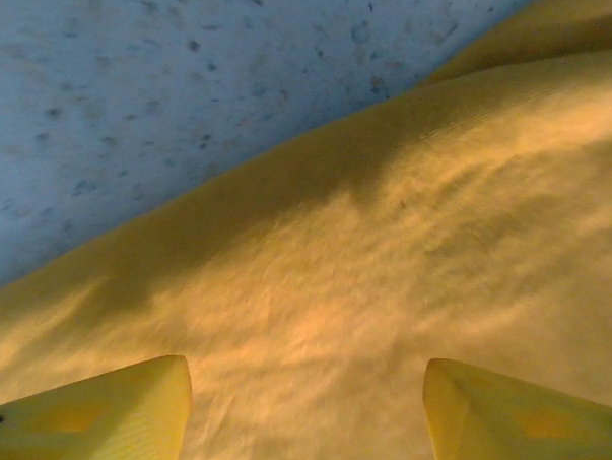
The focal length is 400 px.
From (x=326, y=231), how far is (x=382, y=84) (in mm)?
35

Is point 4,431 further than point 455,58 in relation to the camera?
No

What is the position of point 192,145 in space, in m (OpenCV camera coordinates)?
(-0.027, -0.020, 0.092)

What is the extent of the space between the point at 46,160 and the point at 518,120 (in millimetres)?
106

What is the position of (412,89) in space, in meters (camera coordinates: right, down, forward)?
(0.023, -0.030, 0.086)

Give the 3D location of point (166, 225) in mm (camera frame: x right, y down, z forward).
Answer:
(-31, -1, 86)

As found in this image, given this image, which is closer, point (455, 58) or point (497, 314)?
point (455, 58)

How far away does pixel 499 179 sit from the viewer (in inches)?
3.52

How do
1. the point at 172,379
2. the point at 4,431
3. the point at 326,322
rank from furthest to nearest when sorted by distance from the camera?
the point at 326,322 → the point at 172,379 → the point at 4,431

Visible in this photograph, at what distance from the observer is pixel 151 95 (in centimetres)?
8.8

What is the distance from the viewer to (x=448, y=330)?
10.9 centimetres

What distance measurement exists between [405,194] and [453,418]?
46mm

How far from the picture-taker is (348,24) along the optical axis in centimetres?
8.3

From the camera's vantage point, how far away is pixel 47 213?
9.8 cm

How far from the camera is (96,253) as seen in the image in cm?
8.9

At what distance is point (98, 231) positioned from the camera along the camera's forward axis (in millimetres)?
100

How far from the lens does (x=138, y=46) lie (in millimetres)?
85

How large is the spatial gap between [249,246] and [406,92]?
0.157 feet

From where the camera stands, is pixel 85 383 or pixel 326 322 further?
pixel 326 322

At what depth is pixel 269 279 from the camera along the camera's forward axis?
0.308 feet

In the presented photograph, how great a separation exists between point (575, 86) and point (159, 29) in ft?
0.294

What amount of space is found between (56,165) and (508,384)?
11.1 centimetres

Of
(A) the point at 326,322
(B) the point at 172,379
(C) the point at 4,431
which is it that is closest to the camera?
(C) the point at 4,431
